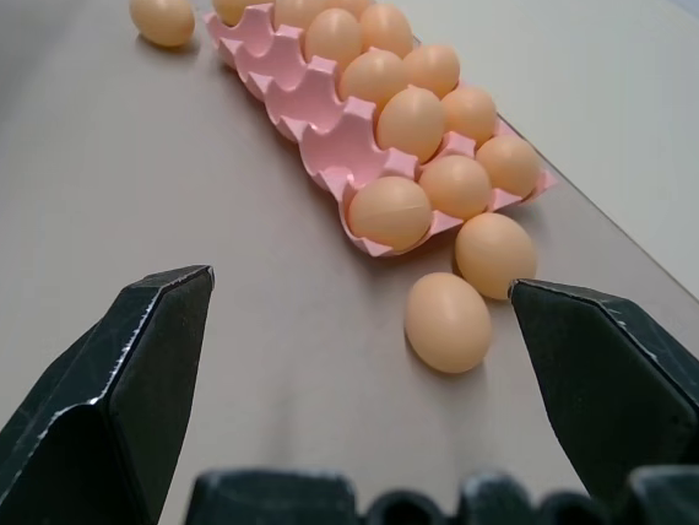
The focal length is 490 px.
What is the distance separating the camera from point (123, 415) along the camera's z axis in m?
0.058

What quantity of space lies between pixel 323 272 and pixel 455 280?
6.8 centimetres

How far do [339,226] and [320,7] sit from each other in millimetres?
182

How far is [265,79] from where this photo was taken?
29.2 cm

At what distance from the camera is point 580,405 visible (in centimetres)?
8.0

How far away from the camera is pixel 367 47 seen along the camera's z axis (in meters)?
0.340

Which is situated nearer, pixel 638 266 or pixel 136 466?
pixel 136 466

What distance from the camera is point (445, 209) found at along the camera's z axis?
0.259m

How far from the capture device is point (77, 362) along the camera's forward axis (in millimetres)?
59

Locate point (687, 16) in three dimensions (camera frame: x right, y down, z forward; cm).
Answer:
(40.4, -29.4, 58.8)

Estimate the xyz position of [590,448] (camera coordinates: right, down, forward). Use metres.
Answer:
(0.038, 0.029, 0.077)

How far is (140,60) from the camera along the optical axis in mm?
337

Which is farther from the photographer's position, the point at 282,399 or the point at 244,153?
the point at 244,153

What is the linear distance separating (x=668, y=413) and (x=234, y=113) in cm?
31.1

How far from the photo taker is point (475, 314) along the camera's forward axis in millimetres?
220

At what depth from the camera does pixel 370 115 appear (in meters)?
0.287

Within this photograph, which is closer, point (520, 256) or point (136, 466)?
point (136, 466)

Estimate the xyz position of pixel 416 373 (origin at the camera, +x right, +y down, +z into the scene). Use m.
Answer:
(0.031, 0.052, 0.228)

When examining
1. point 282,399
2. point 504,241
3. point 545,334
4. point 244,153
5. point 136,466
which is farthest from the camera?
point 244,153

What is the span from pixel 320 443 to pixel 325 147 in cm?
16.3

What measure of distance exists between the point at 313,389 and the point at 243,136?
0.580 ft

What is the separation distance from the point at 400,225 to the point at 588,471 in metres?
0.168

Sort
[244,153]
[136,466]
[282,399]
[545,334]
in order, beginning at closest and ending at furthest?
[136,466]
[545,334]
[282,399]
[244,153]
